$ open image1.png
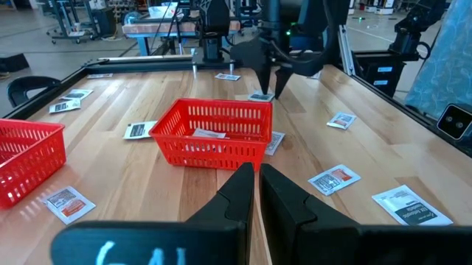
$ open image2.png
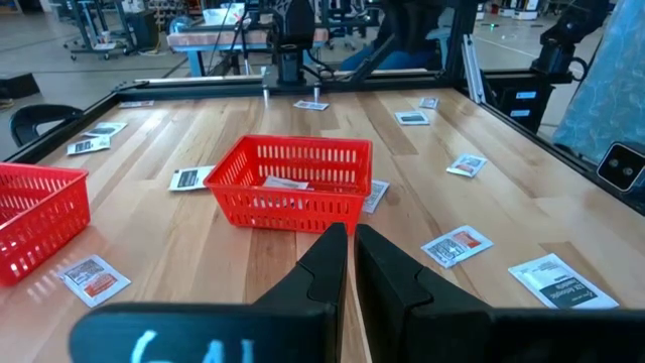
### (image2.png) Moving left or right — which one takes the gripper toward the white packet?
left

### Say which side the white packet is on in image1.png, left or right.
left

